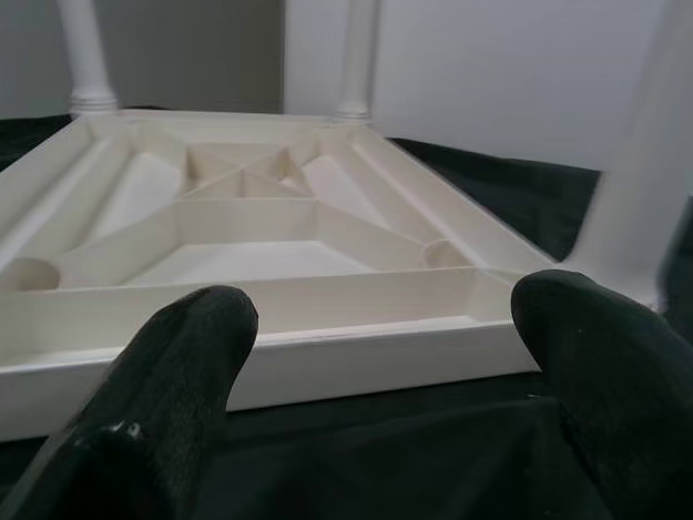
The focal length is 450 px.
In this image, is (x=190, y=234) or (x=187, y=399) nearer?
(x=187, y=399)

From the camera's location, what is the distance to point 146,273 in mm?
255

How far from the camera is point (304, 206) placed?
29.8 cm

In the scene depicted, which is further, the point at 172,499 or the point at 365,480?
the point at 365,480

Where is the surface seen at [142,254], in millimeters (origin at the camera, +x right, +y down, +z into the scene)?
(-115, -3, 250)

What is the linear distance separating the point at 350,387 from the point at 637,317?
13.5cm

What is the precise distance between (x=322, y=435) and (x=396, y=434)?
0.030 meters

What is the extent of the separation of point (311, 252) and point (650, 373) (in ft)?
0.809

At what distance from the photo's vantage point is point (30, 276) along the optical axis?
0.195 meters

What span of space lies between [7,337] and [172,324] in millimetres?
139

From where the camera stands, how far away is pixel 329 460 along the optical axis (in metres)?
0.174

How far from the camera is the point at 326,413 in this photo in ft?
0.616

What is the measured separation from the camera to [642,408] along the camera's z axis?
63 mm

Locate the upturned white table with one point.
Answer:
(246,230)

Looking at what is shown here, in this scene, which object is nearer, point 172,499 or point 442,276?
point 172,499

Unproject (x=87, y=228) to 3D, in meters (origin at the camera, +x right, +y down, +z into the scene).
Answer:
(-0.178, -0.021, 0.303)

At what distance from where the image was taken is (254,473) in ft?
0.548

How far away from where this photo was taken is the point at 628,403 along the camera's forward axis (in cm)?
6.6
